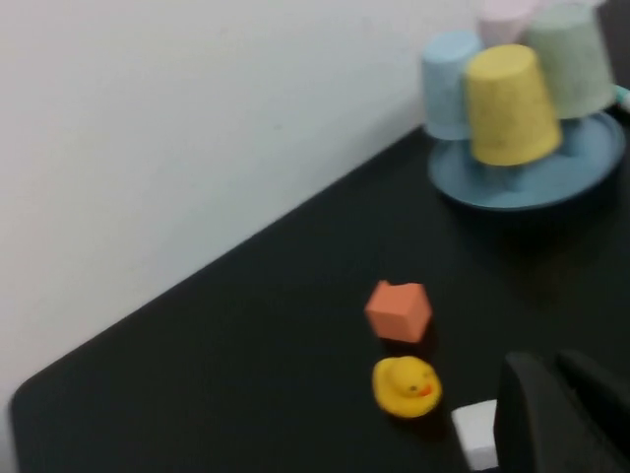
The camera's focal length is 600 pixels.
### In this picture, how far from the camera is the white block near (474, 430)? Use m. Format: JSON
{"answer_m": 0.409}

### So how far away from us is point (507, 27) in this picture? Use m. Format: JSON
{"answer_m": 0.563}

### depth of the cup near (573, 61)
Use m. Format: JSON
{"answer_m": 0.546}

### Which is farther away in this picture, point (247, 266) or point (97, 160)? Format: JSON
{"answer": "point (247, 266)"}

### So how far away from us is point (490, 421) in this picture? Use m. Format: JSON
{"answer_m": 0.410}

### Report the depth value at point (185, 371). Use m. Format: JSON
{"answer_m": 0.584}

